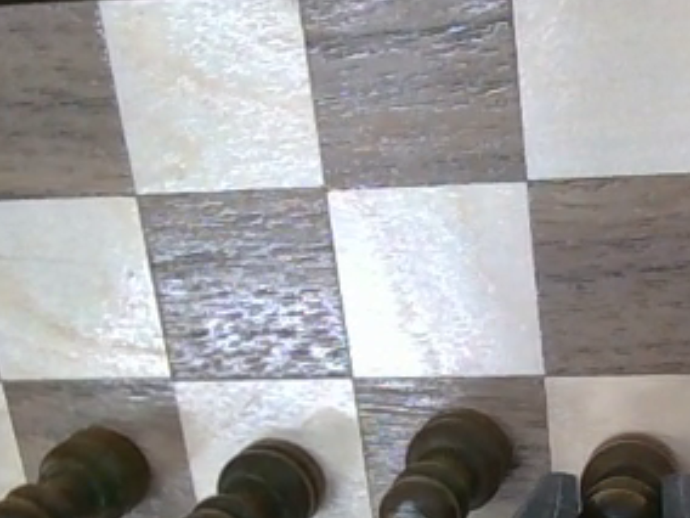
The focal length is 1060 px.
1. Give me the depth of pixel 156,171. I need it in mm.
It's roughly 174 mm from the lens.
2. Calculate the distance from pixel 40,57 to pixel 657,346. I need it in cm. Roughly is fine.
The distance is about 10 cm.
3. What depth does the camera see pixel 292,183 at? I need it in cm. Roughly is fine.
About 17 cm.
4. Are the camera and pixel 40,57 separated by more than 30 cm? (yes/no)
no
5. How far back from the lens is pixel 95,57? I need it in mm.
I'd estimate 174 mm.
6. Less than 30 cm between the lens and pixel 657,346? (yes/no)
yes
